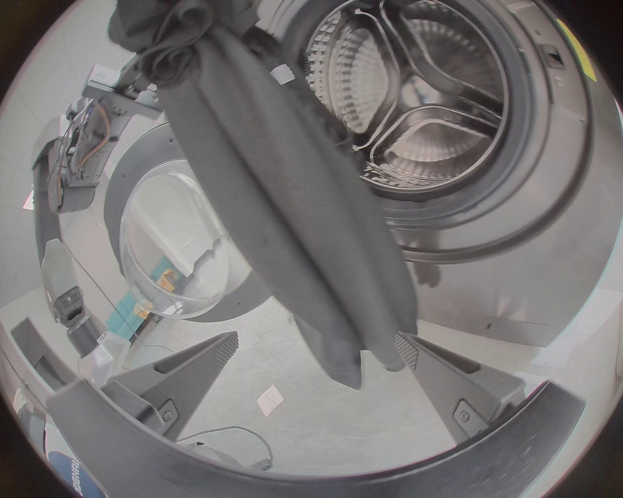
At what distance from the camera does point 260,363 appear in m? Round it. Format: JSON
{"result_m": 0.53}
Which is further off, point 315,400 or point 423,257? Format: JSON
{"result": "point 315,400"}
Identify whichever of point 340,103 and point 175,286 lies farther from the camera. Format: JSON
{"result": "point 340,103"}
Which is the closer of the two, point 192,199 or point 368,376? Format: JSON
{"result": "point 192,199"}
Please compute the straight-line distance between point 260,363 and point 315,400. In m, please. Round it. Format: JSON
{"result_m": 0.27}
